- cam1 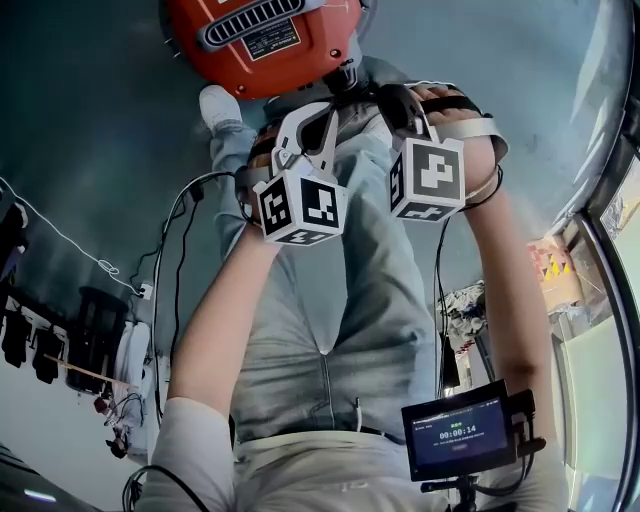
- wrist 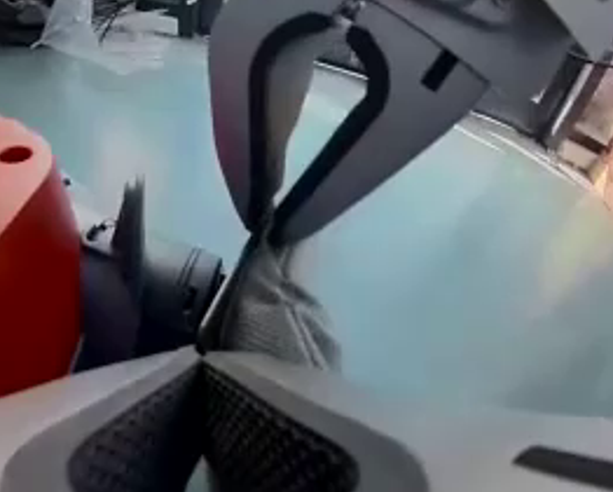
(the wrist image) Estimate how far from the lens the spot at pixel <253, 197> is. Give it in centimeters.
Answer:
13.5
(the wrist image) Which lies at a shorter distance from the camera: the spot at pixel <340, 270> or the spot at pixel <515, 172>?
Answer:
spot at pixel <340, 270>
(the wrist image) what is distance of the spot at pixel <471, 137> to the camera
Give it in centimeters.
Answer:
137.8
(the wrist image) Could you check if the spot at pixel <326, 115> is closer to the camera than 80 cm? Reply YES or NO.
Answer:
NO
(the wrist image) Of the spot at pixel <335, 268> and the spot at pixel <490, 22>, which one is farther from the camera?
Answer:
spot at pixel <335, 268>
